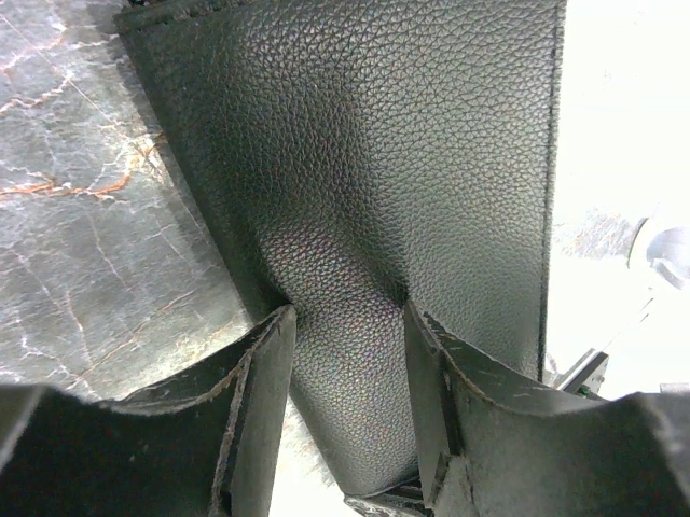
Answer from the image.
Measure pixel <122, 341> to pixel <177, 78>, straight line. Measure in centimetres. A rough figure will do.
8
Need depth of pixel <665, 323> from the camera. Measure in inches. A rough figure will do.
27
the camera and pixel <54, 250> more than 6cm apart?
yes
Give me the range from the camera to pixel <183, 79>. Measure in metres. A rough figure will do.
0.10
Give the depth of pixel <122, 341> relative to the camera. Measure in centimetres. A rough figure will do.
13
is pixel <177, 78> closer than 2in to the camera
no
